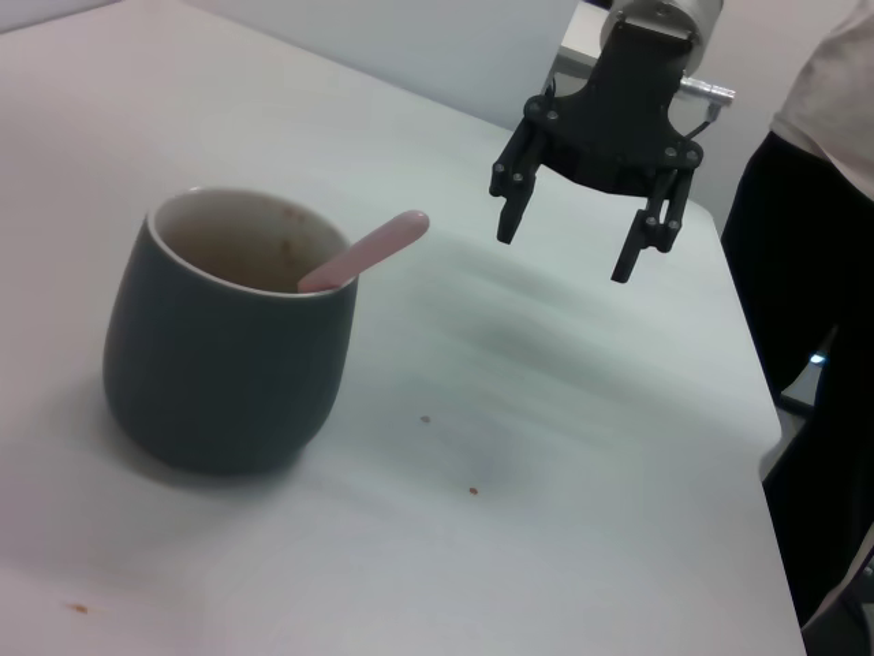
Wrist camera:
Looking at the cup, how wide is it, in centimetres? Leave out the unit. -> 8.5
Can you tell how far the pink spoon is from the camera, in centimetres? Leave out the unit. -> 27.0
